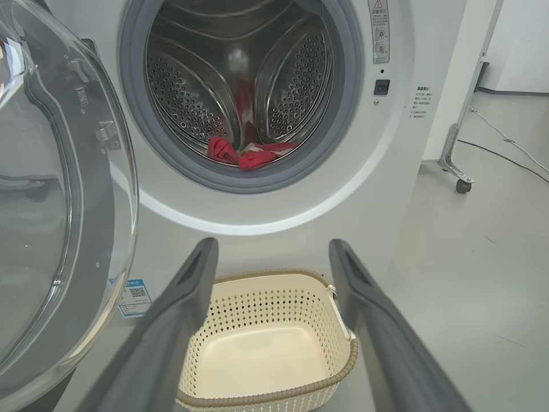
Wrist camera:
[request] camera-to-pixel x=518, y=318 minus camera-to-pixel x=81, y=248? Tell me briefly.
[reply] Approximately 315 millimeters.
[request] Say which is more distant from the camera: pixel x=142, y=26 or pixel x=124, y=308. Tell me briefly.
[reply] I'd go with pixel x=124, y=308.
[request] distance from camera to pixel x=534, y=253? Tell me briefly.
[reply] Around 762 millimeters.
[request] Check whether the distance from the camera to pixel x=283, y=373 exceeds 200 millimeters. Answer yes or no.
[reply] Yes
[request] Camera-to-pixel x=197, y=217 range? Tell me briefly.
[reply] The camera is 465 millimeters from pixel x=197, y=217.
[request] Q: distance between pixel x=142, y=26 and pixel x=197, y=217? Tell me briefly.
[reply] Around 274 millimeters.
[request] How far would I have to move to get from pixel x=283, y=373 to pixel x=124, y=308 in a straight line? Tell me briefly.
[reply] About 318 millimeters, straight-line.
